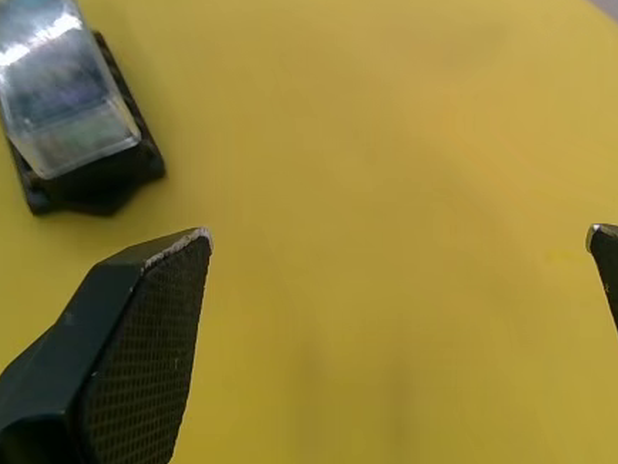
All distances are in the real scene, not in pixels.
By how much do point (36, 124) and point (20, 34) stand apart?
4.5cm

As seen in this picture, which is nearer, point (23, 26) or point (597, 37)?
point (23, 26)

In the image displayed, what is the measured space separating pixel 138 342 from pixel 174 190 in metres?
0.164

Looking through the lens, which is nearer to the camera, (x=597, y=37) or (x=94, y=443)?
(x=94, y=443)

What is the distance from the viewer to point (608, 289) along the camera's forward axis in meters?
0.096

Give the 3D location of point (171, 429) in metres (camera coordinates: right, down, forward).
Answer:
(-0.020, 0.029, 0.085)

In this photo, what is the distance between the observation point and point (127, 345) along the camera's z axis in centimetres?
6.9

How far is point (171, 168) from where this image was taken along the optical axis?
0.235 metres

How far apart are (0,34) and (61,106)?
45 millimetres

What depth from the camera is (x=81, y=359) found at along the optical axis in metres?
0.063

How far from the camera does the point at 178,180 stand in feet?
0.763

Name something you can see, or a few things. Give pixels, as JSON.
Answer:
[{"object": "clear cover", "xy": [57, 71]}]

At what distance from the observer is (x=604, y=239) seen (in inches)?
3.78

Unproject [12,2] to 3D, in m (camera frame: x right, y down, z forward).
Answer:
(-0.118, -0.092, 0.225)

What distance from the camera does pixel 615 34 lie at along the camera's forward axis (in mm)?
355

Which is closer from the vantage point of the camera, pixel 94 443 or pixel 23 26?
pixel 94 443

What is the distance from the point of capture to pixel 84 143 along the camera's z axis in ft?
0.657
